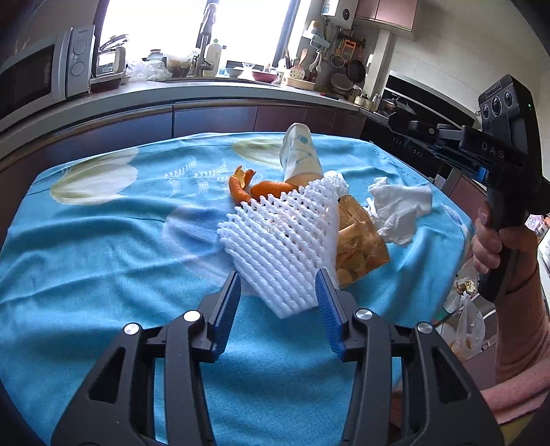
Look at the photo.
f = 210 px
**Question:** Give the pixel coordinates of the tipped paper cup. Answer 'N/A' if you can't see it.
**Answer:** <301, 151>

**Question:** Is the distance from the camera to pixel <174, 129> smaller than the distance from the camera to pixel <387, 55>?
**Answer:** Yes

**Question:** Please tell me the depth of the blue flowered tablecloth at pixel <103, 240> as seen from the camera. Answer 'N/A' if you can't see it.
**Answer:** 15.3 cm, roughly.

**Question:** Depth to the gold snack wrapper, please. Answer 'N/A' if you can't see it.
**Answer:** Maybe 17.8 cm.

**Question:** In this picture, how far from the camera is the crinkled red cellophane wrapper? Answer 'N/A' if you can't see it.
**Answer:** N/A

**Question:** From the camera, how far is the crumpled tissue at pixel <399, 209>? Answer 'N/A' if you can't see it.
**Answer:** The camera is 18.5 cm from the crumpled tissue at pixel <399, 209>.

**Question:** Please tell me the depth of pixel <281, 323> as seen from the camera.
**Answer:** About 14.5 cm.

